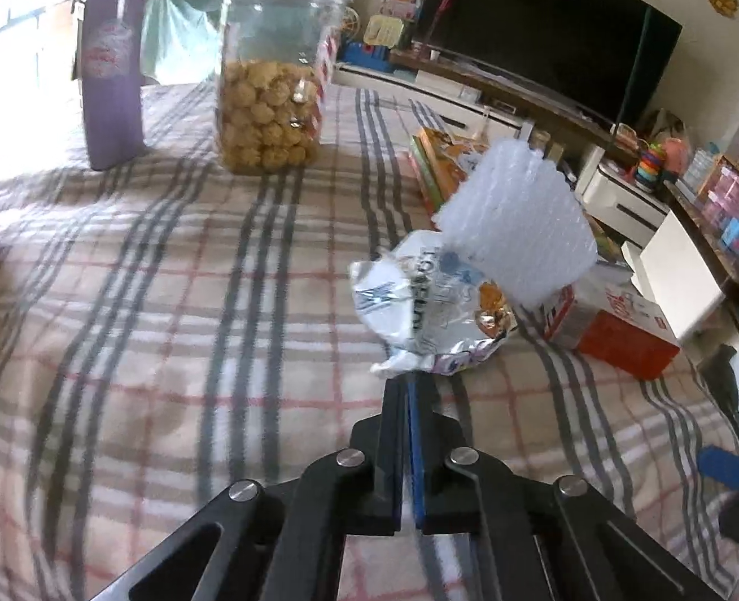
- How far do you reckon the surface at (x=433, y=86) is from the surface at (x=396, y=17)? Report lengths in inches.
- roughly 21.6 in
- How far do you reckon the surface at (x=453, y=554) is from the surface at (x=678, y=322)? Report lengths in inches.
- roughly 44.3 in
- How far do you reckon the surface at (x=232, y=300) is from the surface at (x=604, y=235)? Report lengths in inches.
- roughly 10.1 in
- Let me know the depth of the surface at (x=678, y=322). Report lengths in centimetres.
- The depth is 75.0 cm.
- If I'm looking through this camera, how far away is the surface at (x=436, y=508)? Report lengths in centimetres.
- I'd estimate 6.3 cm.
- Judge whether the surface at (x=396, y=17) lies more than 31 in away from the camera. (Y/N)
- Y
